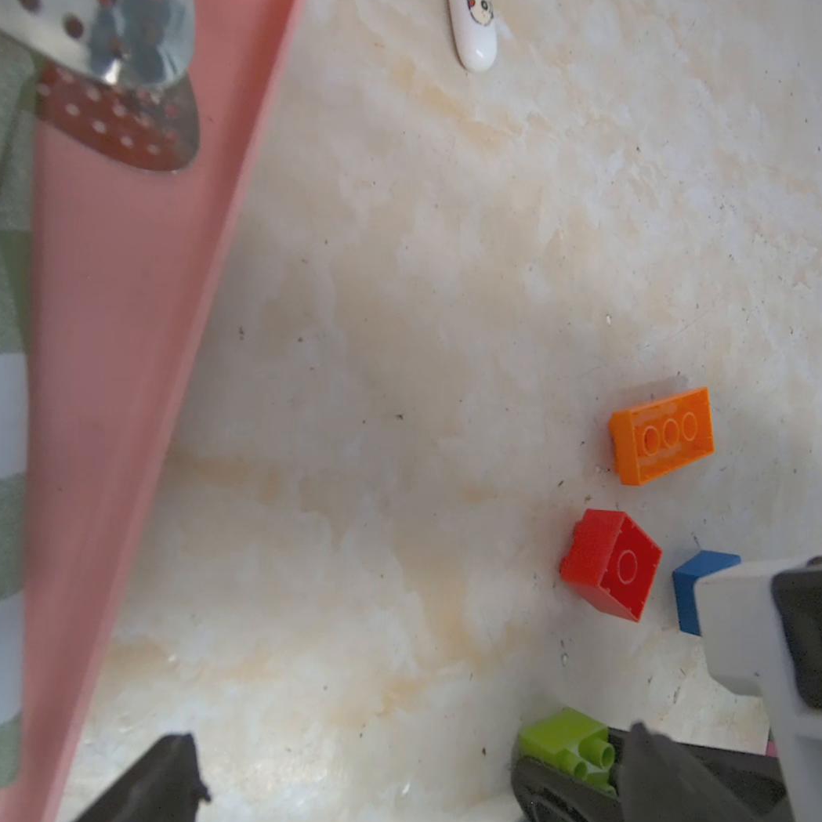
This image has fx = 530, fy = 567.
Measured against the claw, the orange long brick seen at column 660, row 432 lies right.
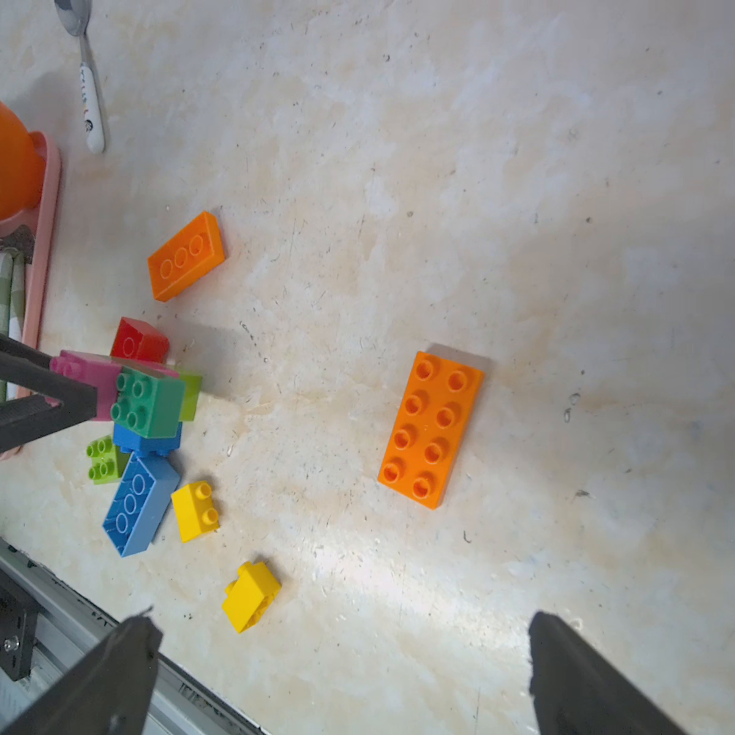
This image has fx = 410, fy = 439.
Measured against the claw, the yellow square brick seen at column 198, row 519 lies left.
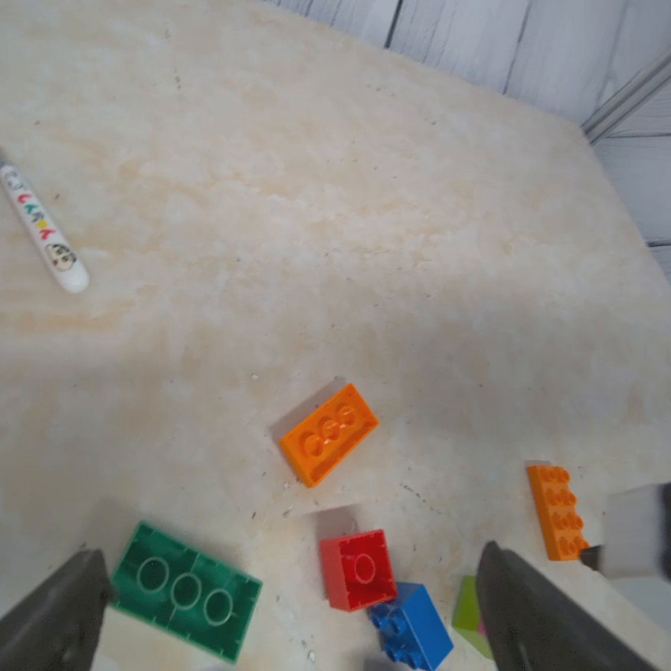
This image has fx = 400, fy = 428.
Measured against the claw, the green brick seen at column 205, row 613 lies left.
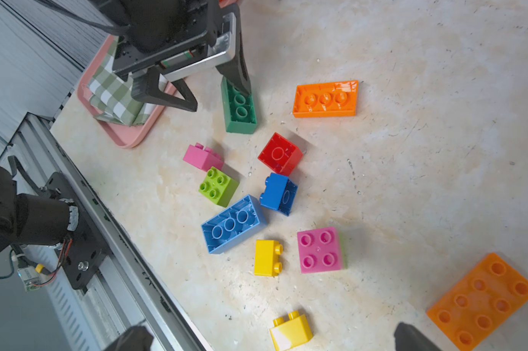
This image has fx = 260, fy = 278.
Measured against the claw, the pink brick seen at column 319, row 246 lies right.
